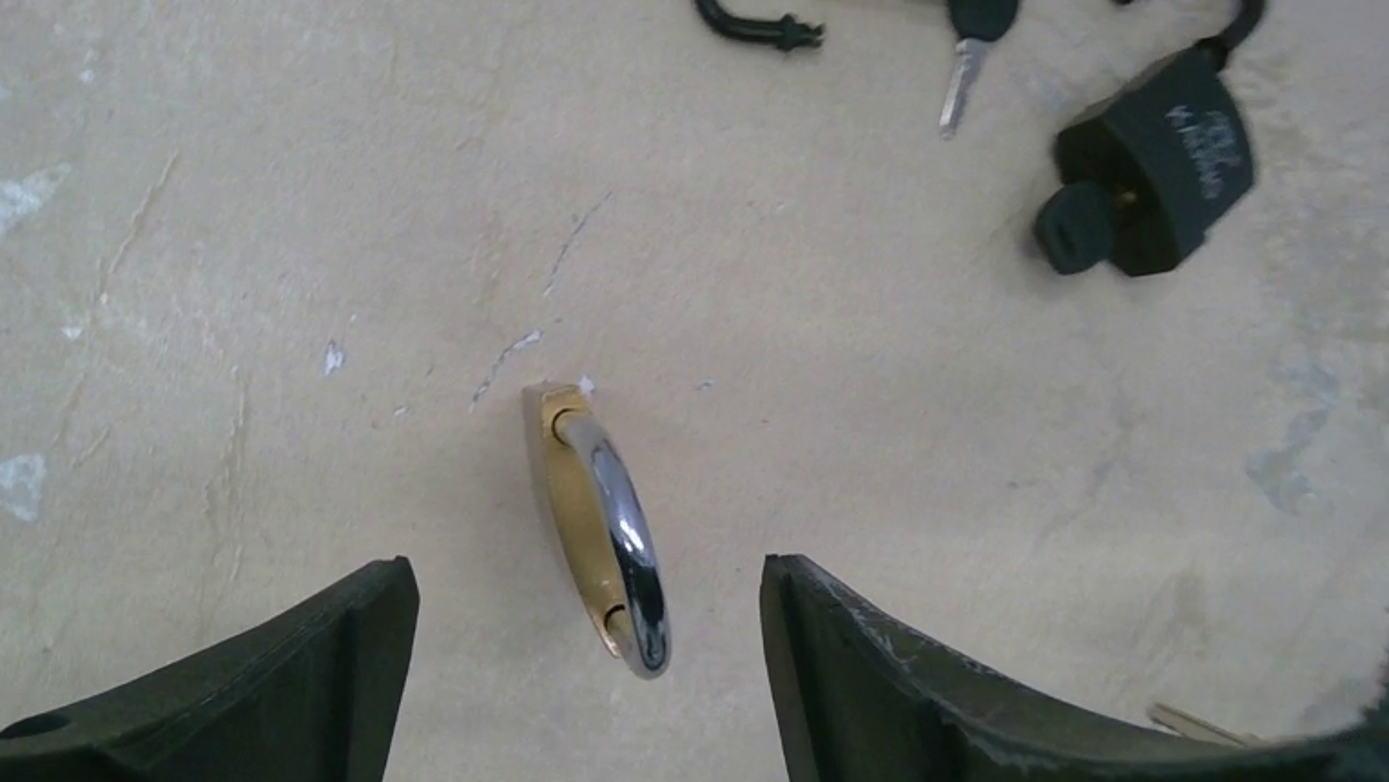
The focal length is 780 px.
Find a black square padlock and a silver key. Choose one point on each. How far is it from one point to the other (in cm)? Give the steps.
Black square padlock: pixel (1155, 167), depth: about 23.5 cm
Silver key: pixel (969, 49), depth: about 24.9 cm
Offset across the image: about 6.7 cm
Depth offset = 24.9 - 23.5 = 1.4 cm
Distance = sqrt(offset across the image^2 + depth offset^2) = sqrt(6.7^2 + 1.4^2) = 6.8 cm
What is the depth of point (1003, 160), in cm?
25.5
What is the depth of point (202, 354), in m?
0.21
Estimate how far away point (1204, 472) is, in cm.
28.6
